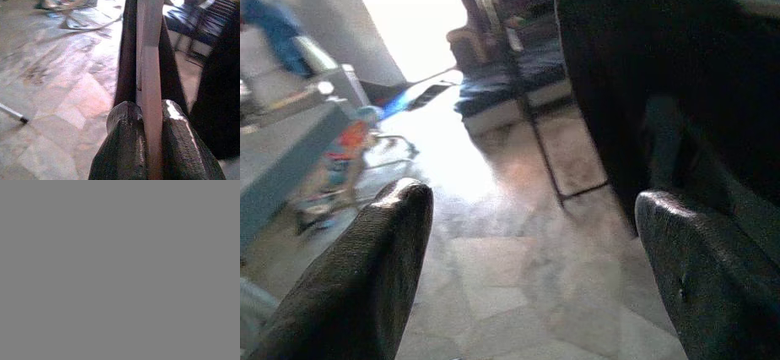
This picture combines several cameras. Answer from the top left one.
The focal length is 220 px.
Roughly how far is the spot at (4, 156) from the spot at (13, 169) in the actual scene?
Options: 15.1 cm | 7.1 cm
7.1 cm
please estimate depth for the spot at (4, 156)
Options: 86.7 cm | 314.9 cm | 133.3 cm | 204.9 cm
86.7 cm
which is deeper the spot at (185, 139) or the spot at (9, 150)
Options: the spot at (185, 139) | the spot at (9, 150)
the spot at (9, 150)
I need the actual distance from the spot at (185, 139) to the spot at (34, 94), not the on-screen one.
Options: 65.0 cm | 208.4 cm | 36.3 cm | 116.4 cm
116.4 cm
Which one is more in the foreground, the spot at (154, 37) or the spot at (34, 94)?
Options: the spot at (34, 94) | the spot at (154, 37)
the spot at (154, 37)
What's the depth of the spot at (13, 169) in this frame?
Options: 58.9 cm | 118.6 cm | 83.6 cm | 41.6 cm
83.6 cm
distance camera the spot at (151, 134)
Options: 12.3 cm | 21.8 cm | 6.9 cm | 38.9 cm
6.9 cm
